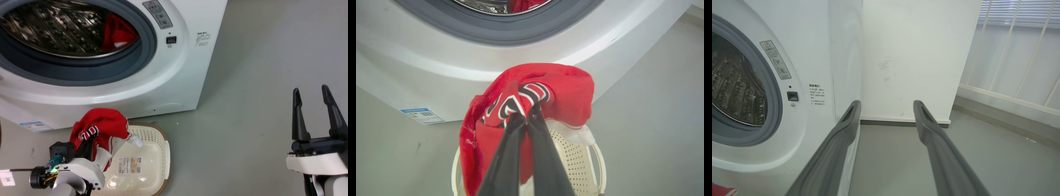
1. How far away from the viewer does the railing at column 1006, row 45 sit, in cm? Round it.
117cm
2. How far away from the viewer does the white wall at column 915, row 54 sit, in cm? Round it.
87cm
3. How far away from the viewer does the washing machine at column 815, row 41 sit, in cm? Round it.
25cm
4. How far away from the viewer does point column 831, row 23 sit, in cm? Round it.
24cm
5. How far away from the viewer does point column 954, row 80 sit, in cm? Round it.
94cm
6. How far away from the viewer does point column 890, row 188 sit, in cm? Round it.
61cm
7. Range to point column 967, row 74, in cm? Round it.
147cm
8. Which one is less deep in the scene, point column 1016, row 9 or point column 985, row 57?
point column 1016, row 9
